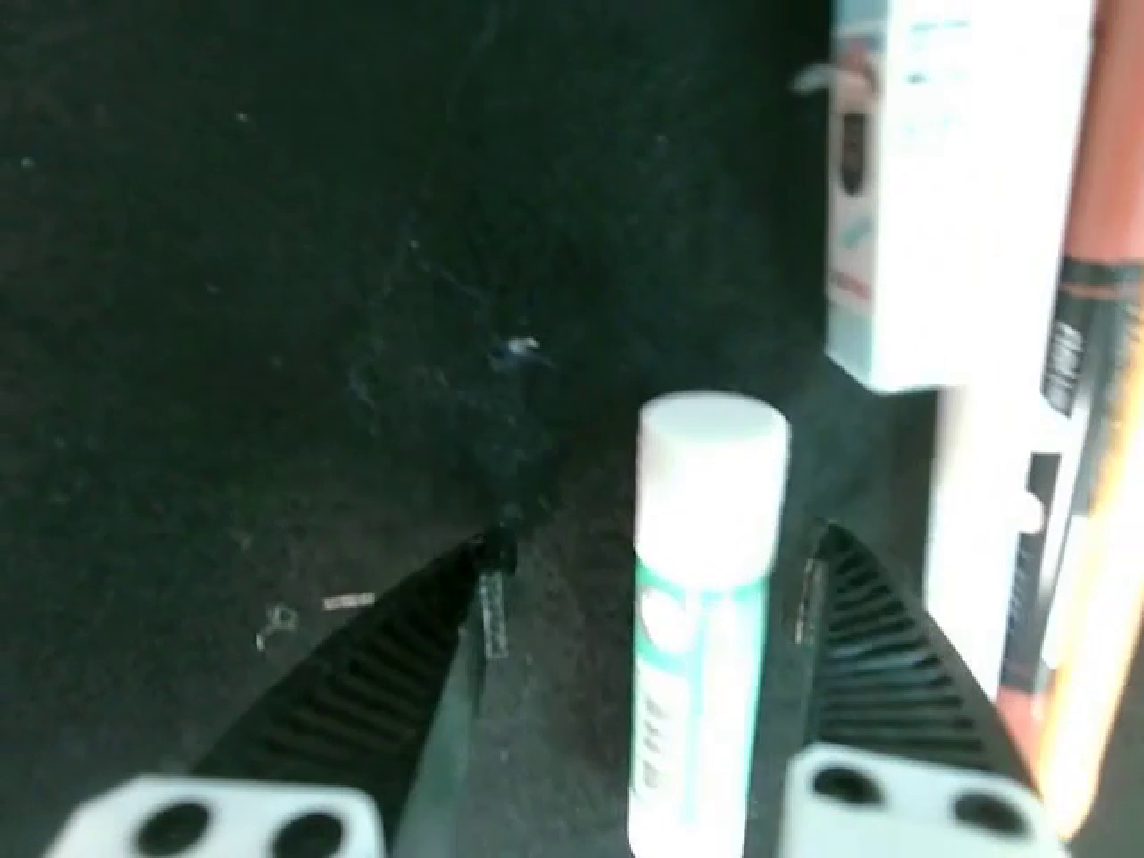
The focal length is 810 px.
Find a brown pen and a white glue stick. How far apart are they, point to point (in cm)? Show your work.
Brown pen: pixel (1094, 342), depth ≈ 12.1 cm
White glue stick: pixel (706, 519), depth ≈ 12.2 cm
Gap in the image plane ≈ 6.3 cm
Depth gap = 12.2 - 12.1 = 0.1 cm
Total distance = √(gap in the image plane² + depth gap²) = √(6.3² + 0.1²) = 6.3 cm
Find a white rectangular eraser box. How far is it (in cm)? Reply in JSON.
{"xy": [948, 177], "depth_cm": 11.0}
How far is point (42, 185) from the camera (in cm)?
11.9
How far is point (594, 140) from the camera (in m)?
0.128
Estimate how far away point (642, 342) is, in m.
0.141
